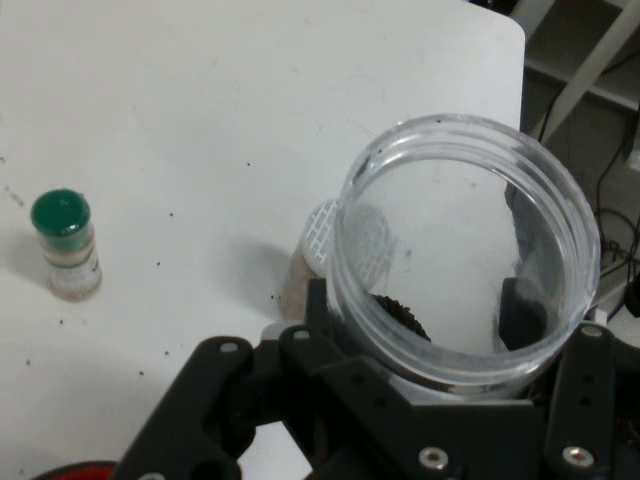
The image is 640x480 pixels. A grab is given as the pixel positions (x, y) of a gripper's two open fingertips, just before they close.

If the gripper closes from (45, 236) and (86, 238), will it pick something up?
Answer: No

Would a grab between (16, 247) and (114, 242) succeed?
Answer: Yes

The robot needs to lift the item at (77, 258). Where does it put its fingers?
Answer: [[20, 244], [109, 226]]

